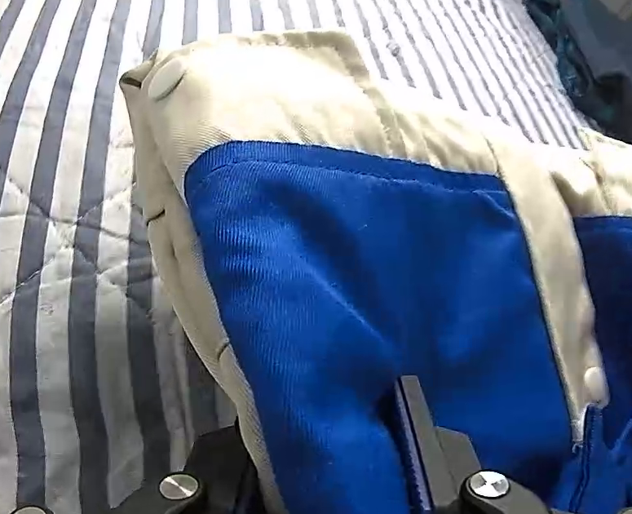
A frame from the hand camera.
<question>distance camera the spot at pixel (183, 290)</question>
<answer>0.107 m</answer>
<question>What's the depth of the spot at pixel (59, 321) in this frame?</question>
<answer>0.164 m</answer>
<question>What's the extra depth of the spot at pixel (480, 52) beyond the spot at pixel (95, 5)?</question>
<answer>0.159 m</answer>
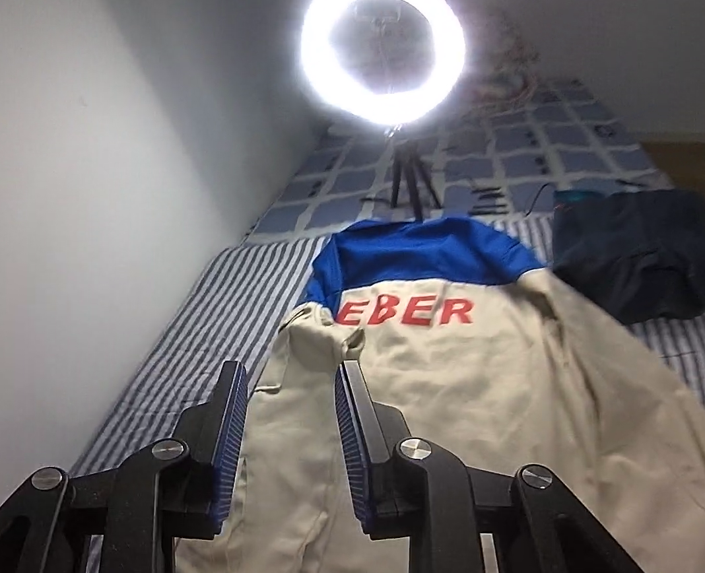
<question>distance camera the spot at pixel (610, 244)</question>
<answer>0.487 m</answer>
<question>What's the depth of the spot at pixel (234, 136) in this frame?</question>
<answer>0.939 m</answer>
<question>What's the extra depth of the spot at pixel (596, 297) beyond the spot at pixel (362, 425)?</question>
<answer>0.389 m</answer>
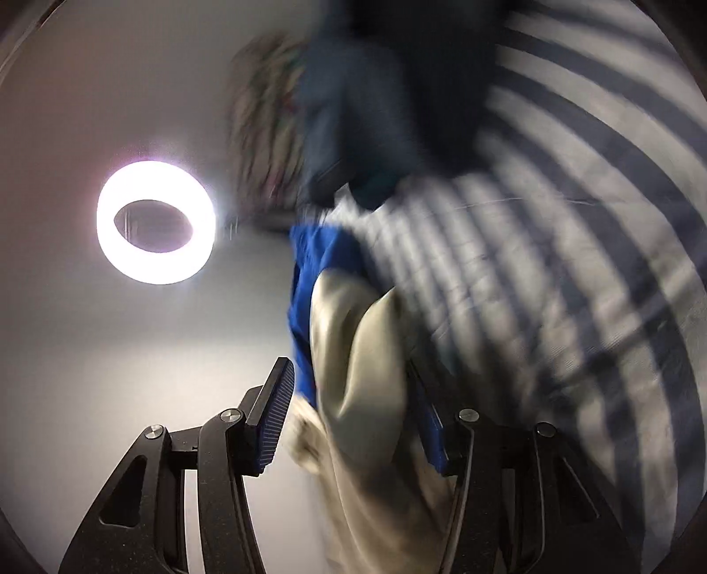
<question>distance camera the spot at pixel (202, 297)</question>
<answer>0.893 m</answer>
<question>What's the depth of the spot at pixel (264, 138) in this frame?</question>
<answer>0.871 m</answer>
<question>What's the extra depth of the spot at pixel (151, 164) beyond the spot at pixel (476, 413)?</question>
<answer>0.287 m</answer>
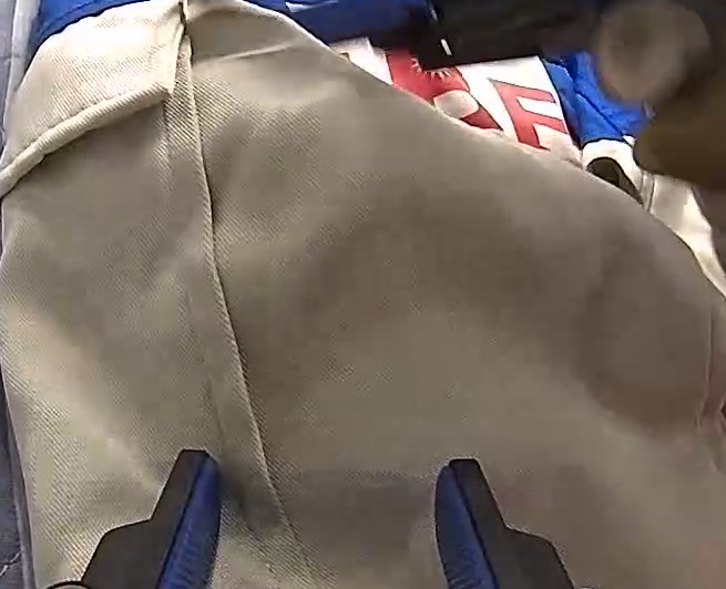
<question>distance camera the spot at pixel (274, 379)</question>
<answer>0.121 m</answer>
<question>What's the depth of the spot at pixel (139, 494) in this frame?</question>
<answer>0.107 m</answer>
